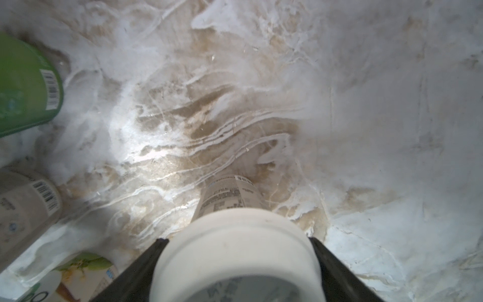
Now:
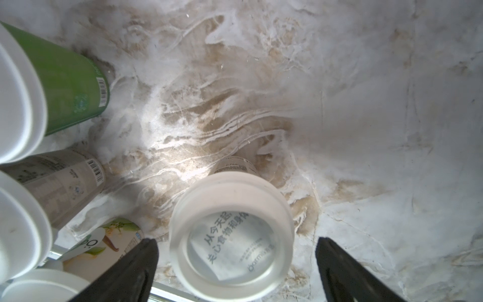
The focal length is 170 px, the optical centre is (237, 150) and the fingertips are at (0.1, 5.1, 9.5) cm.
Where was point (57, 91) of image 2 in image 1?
out of view
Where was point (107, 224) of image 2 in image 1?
[66, 264]
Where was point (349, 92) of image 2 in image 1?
[360, 89]
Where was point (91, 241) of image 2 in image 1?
[38, 294]
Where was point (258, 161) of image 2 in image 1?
[259, 172]
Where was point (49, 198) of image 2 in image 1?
out of view
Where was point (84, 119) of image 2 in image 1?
[24, 127]
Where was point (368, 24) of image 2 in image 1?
[380, 10]
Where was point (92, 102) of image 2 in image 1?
[33, 103]
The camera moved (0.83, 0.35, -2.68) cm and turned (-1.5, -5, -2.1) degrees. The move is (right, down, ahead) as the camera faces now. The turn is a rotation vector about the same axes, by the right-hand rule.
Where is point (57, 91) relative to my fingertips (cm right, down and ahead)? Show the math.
Match in image 1: out of view, so can't triangulate
Depth by eye ≈ 9.3 cm
Right of the camera ≈ -9.9 cm
Down from the camera ≈ -3.0 cm
Offset = (right, down, depth) − fingertips = (-9.9, -3.0, 9.3) − (0.1, 5.1, 9.5) = (-10.0, -8.1, -0.2) cm
Would the fingertips close on that exact spot? no
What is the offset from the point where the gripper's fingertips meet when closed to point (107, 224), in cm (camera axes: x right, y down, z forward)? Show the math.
Match in image 1: (66, 264)
Lens distortion: small
Corrected for the turn = (66, 264) rotated by (1.5, 5, 2.1) degrees = (92, 244)
Disparity in y = 244 − 224 = 20 px
Pixels from centre = 244 − 150 = 94 px
Depth = (focal length × move down − pixels from centre × move ahead) / disparity = (170 × 0.35 − 94 × (-2.68)) / 20 = (59.5 − (-251.92)) / 20 = 311.42 / 20 = 15.6 cm
Right of the camera ≈ -12.0 cm
Down from the camera ≈ 6.4 cm
Offset = (right, down, depth) − fingertips = (-12.0, 6.4, 15.6) − (0.1, 5.1, 9.5) = (-12.1, 1.3, 6.1) cm
Would the fingertips close on that exact spot? no
